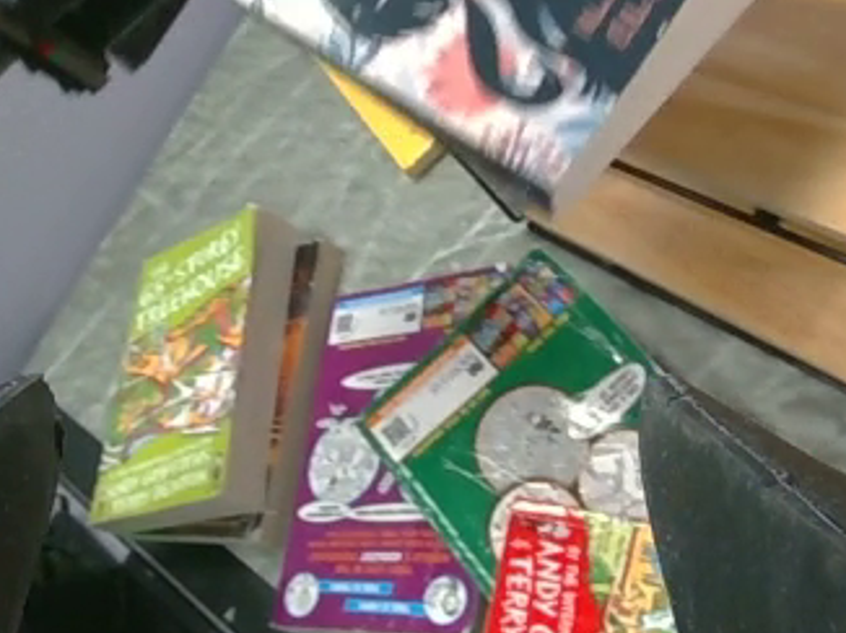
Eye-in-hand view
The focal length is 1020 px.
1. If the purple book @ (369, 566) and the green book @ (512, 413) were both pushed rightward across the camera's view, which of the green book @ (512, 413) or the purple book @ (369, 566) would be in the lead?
The green book
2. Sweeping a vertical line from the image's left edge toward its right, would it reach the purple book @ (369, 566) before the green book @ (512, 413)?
Yes
